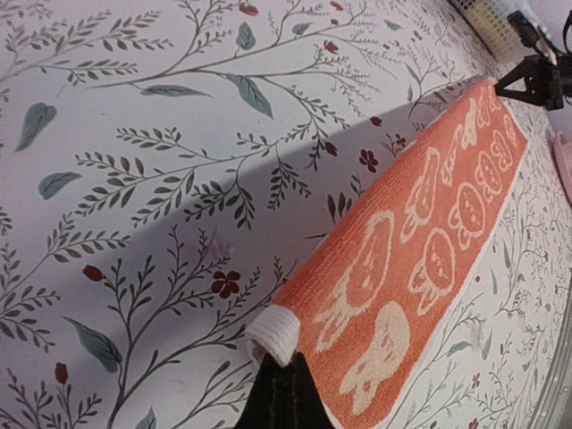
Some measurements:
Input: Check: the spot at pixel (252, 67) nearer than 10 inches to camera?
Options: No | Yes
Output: Yes
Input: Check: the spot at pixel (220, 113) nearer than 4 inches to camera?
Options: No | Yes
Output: No
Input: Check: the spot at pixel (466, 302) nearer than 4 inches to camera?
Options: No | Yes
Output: No
